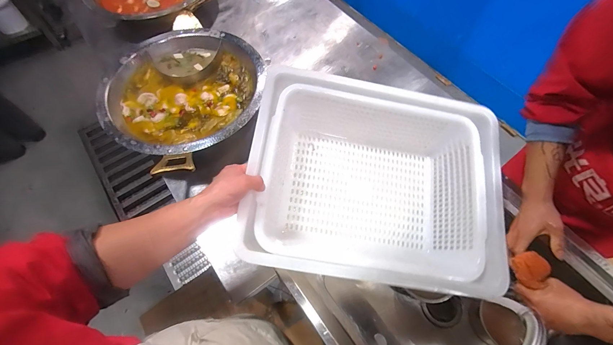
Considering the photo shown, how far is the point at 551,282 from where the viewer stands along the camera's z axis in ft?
1.847

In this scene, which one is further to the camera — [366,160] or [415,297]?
[415,297]

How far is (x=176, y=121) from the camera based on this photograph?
75.0 cm

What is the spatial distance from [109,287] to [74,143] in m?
1.873

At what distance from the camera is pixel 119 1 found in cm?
98.4

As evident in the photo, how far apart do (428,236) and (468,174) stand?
6.59 inches

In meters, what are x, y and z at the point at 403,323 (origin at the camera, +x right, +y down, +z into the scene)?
(0.275, 0.427, 0.819)

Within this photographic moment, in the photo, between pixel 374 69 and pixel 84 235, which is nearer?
pixel 84 235

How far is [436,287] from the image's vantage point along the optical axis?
0.503 meters

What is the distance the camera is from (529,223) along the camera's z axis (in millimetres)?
595

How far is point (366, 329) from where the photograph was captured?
59.1cm

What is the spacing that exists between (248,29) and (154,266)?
2.875 feet

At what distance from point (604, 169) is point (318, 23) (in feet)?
2.958

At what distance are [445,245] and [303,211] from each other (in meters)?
0.316

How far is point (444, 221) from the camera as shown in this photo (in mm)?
646

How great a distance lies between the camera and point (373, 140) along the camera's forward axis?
0.723 metres

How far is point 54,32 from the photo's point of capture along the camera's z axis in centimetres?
202.7

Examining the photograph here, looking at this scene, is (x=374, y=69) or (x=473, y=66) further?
(x=473, y=66)

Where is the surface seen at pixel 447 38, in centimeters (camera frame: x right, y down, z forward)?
(99.9, -94.7, 205.0)

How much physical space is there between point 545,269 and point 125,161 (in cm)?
188.8

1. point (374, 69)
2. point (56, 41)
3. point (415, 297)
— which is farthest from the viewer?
point (56, 41)

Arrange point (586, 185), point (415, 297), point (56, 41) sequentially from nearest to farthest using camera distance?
point (586, 185)
point (415, 297)
point (56, 41)

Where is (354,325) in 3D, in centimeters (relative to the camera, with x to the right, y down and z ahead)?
(9.8, 31.1, 58.7)
